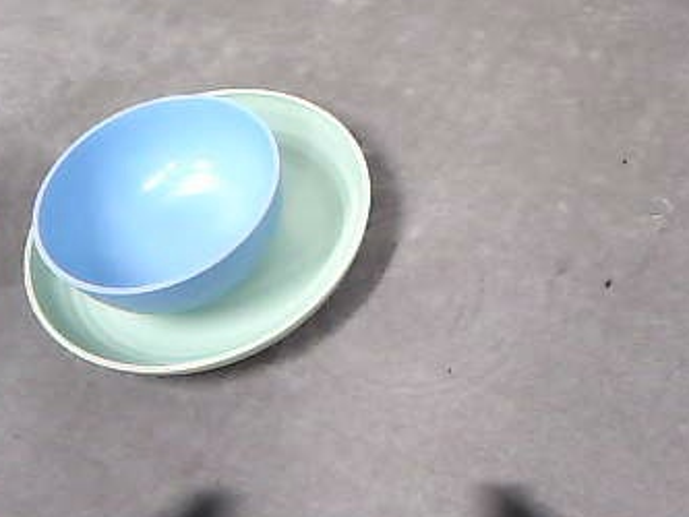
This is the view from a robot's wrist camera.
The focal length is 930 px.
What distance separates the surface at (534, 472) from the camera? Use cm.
About 42 centimetres
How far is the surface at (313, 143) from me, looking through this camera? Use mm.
About 545 millimetres
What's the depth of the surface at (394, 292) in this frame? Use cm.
About 49 centimetres
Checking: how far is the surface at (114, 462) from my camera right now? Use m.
About 0.47 metres
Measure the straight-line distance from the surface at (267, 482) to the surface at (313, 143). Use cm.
About 20 centimetres
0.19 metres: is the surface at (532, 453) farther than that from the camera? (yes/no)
Yes
